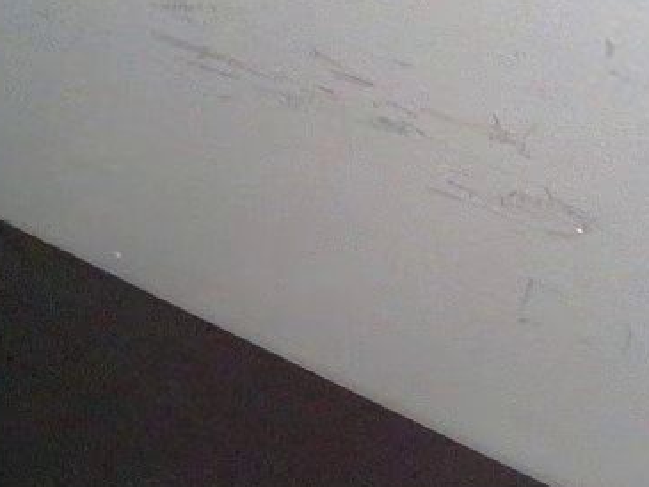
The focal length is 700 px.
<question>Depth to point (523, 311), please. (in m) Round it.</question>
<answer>0.40</answer>
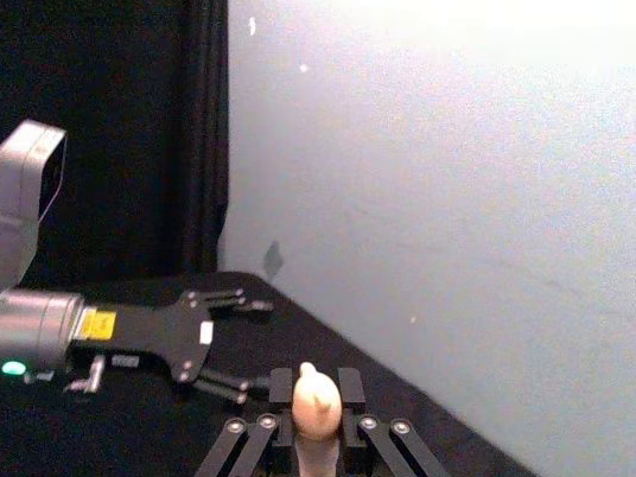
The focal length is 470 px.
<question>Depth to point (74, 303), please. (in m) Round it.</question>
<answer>0.33</answer>
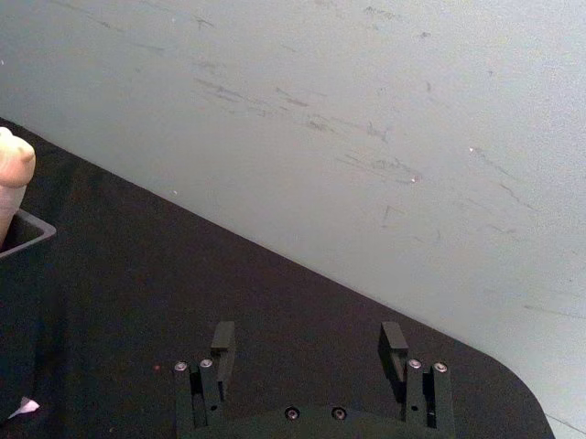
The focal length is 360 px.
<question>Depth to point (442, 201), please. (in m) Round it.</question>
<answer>0.38</answer>
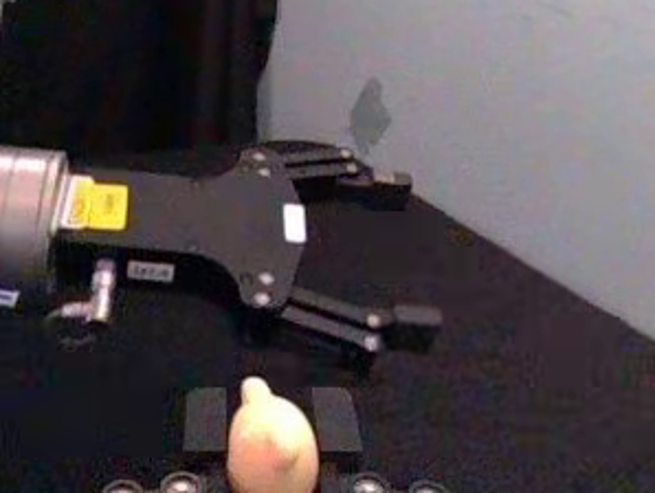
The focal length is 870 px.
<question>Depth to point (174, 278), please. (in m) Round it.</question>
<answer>0.34</answer>
